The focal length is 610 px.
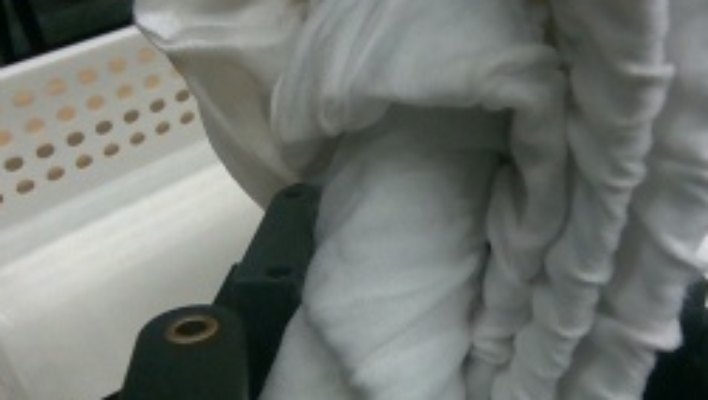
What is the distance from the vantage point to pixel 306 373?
7.2cm

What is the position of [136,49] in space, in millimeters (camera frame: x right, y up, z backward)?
(-107, 75, -310)

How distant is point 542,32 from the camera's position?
0.208 ft

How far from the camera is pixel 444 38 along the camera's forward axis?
0.066m

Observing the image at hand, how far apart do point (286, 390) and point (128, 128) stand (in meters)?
0.290

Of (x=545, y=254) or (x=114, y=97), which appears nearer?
(x=545, y=254)

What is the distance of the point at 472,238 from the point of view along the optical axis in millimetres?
72

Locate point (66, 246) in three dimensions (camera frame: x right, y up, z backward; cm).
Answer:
(-14.6, -2.4, -31.8)

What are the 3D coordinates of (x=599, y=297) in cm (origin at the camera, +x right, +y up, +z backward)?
(2.7, -1.1, -6.5)

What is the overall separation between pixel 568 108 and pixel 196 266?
0.276 m

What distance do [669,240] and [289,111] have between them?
48 millimetres

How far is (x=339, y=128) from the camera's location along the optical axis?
2.94 inches

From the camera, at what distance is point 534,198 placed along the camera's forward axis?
2.57 inches

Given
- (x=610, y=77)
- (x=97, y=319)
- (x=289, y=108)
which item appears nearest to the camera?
(x=610, y=77)

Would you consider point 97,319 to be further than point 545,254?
Yes

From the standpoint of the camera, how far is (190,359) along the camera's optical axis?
67 mm

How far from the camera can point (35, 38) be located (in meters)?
0.911

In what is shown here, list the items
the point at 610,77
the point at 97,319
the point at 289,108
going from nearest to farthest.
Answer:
the point at 610,77, the point at 289,108, the point at 97,319

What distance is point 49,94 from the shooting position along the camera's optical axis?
0.964ft

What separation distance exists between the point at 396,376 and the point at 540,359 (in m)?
0.017

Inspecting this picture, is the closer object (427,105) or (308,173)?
(427,105)
